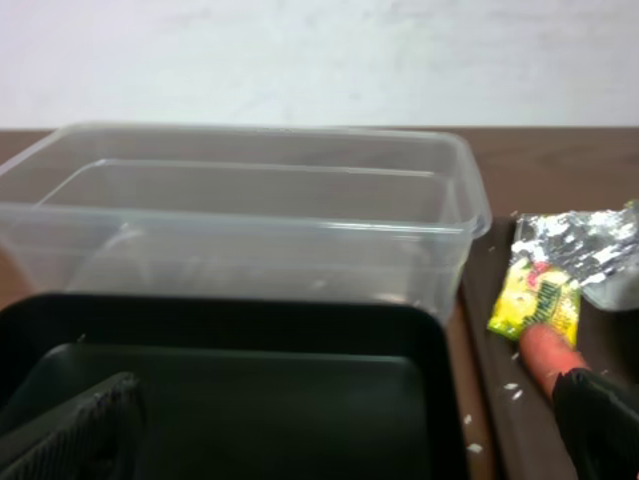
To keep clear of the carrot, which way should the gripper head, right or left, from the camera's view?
left
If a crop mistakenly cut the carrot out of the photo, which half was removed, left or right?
right
